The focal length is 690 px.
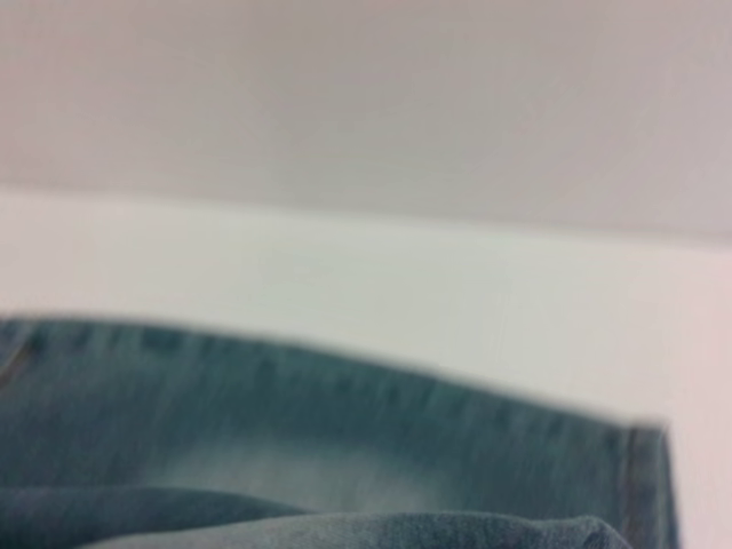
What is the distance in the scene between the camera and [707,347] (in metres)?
0.399

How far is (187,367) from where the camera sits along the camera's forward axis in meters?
0.415

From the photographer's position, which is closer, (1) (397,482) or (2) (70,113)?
(1) (397,482)

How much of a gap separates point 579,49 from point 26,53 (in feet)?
1.138

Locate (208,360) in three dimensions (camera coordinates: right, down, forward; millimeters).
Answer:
(-99, 51, 417)

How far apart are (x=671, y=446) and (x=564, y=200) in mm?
175

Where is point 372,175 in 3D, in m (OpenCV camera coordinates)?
(-0.001, -0.069, 0.475)

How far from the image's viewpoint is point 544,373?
15.55 inches

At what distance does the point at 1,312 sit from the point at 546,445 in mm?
362

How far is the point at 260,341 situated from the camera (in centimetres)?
42.9

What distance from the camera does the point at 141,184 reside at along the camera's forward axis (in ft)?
1.728

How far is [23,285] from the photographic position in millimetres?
489

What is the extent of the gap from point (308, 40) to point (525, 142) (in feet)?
0.479

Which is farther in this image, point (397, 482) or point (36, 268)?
point (36, 268)

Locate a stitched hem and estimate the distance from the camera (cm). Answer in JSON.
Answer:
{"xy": [646, 482], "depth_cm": 34.1}

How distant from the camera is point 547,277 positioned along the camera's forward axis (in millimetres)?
452

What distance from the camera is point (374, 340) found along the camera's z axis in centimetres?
42.4
